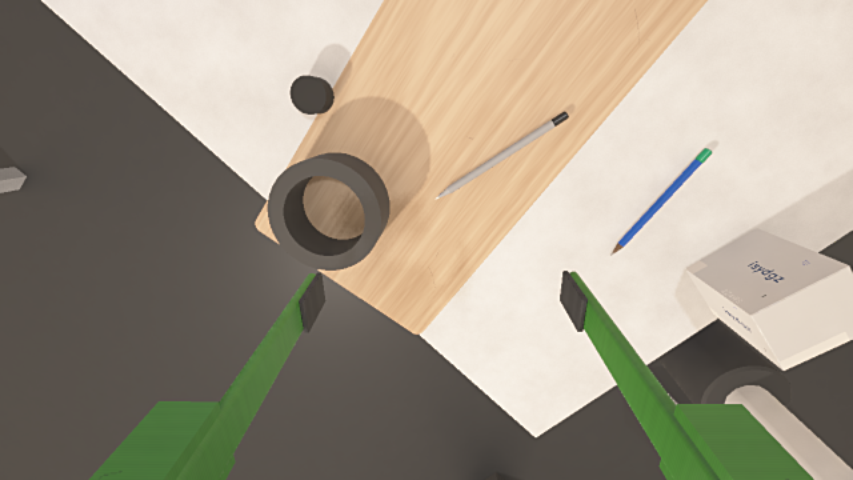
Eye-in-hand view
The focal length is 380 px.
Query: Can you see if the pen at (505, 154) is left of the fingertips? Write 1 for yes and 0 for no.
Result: 0
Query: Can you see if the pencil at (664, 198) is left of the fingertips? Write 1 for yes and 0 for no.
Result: 0
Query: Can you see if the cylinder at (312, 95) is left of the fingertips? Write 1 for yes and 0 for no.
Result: 1
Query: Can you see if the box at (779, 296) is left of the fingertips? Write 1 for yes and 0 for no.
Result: 0
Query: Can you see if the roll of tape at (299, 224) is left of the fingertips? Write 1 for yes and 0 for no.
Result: 1
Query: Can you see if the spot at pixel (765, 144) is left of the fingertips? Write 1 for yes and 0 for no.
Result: 0
